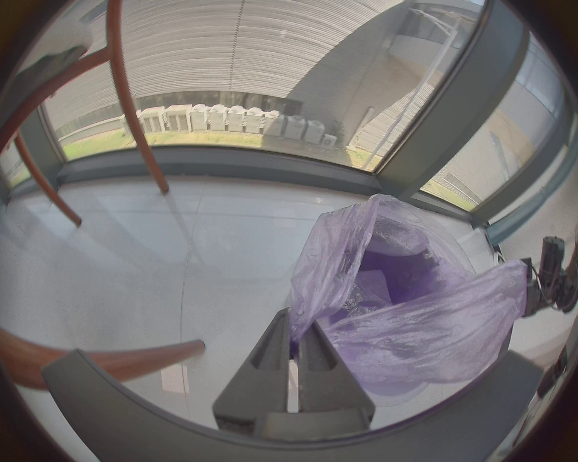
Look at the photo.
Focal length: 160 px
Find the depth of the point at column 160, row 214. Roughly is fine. Roughly 0.35 m from the viewpoint.
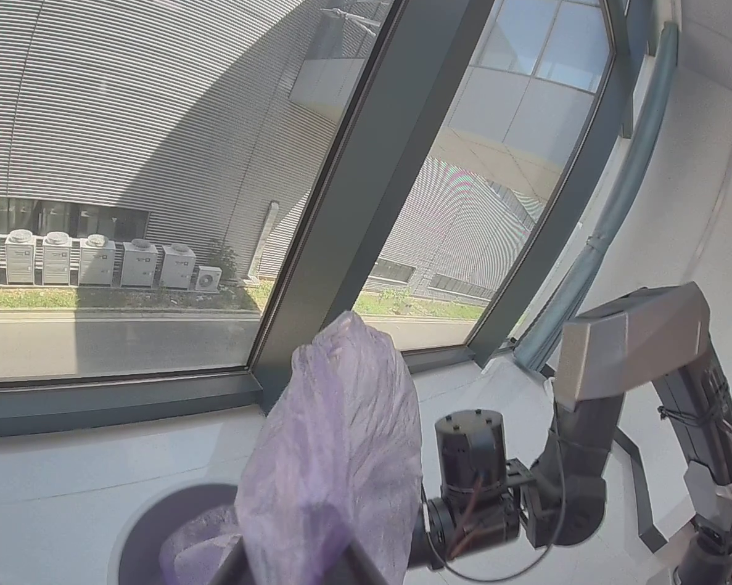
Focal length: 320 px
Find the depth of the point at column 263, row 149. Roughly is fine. Roughly 0.54 m from the viewpoint.
